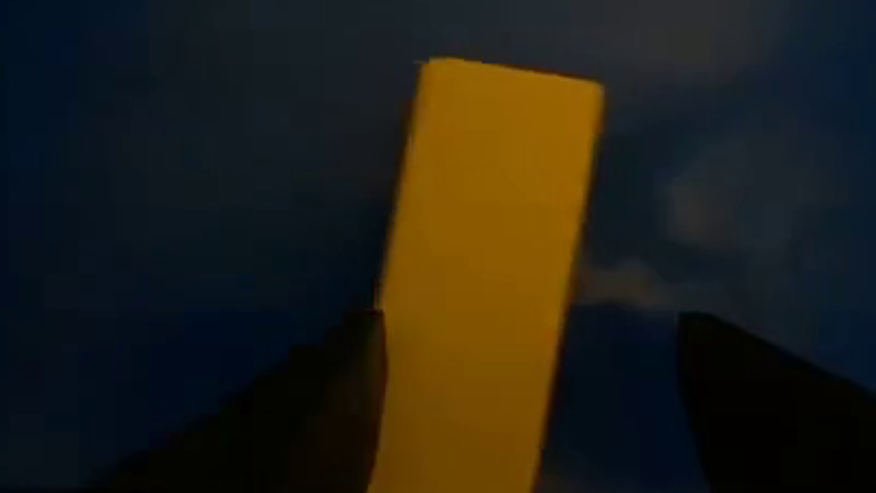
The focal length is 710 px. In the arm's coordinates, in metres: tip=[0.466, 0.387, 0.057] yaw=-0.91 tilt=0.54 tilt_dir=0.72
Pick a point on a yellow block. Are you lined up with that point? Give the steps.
Yellow block: at (504, 123)
Where the gripper would land: (535, 343)
Gap right in the picture: about -0.004 m
Gap up in the picture: about 0.032 m
Picture right, in the arm's axes = (cos(yaw), sin(yaw)) = (cos(-0.91), sin(-0.91)) = (0.614, -0.790)
Picture up, in the arm's axes = (-sin(yaw), cos(yaw)) = (0.790, 0.614)
Move = gap right * picture right + gap up * picture up = -0.004 * (0.614, -0.790) + 0.032 * (0.790, 0.614) = (0.023, 0.023) m
Goal = tip + move = (0.466, 0.387) + (0.023, 0.023) = (0.489, 0.410) m
Length of the move = sqrt(0.023^2 + 0.023^2) = 0.033 m
Lined up (within 0.02 m)? 0.033 >= 0.02, so no
